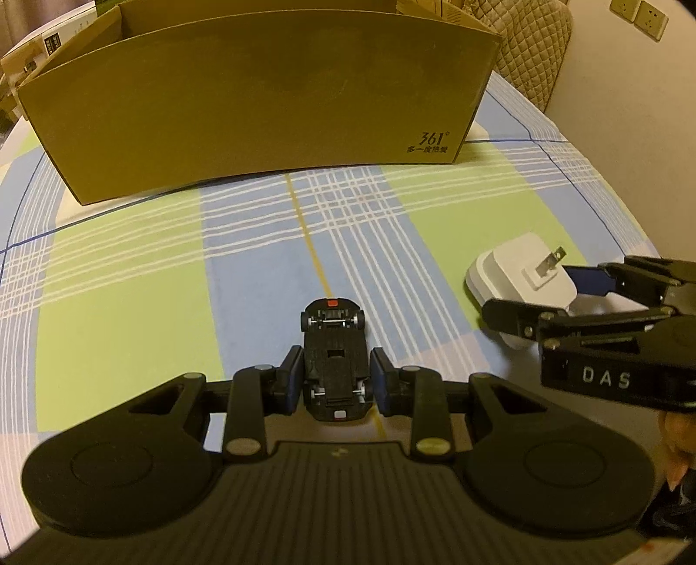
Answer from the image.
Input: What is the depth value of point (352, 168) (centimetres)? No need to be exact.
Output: About 25 cm
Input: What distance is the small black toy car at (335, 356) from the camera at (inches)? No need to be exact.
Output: About 6 in
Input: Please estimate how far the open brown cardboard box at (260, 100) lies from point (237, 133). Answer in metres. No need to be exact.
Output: About 0.03 m
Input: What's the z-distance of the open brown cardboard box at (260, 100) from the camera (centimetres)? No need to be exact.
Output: About 18 cm
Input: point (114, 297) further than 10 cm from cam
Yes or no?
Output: Yes
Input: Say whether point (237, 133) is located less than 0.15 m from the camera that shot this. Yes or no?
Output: No
